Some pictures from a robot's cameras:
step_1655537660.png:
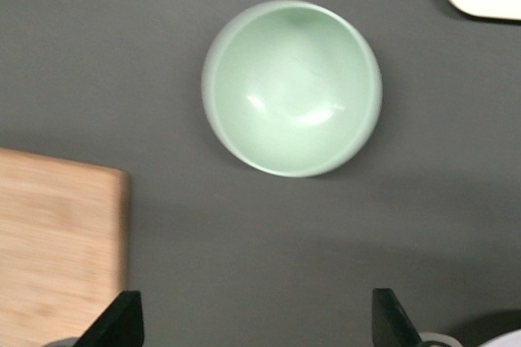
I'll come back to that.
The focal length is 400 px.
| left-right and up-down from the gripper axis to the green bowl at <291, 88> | Right by 0.018 metres, up by 0.115 metres |
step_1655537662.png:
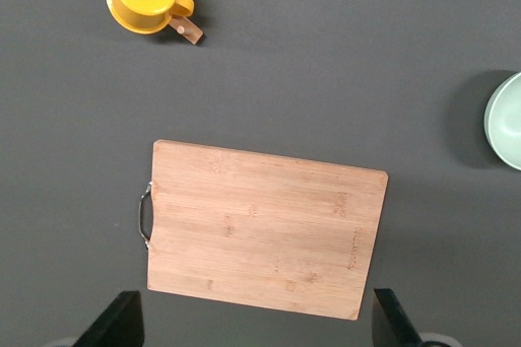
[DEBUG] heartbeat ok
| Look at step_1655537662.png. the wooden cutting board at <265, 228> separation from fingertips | 0.411 metres |
